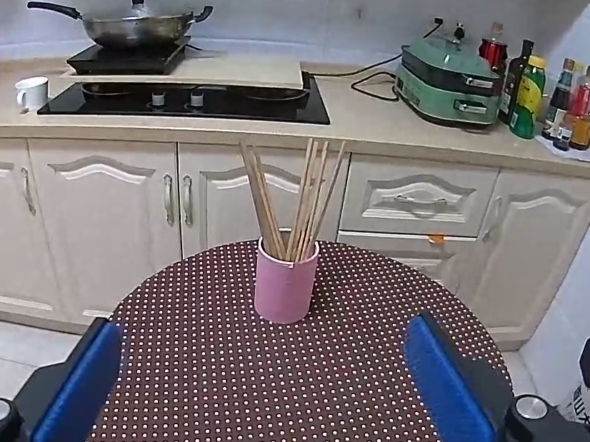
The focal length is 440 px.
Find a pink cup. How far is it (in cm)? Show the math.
Position in the image: (286, 283)
Endpoints: (256, 280), (313, 284)
Size in pixels = √((313 − 256)² + (284 − 280)²) = 57 px
Real size ≈ 7.6 cm
Depth = focal length × real size ÷ size in pixels = 440 × 7.6 ÷ 57 = 58.7 cm
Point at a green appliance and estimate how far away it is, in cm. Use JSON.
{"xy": [444, 81], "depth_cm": 104.2}
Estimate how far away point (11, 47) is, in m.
1.411
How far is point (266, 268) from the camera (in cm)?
56.4
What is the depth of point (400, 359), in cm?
54.7
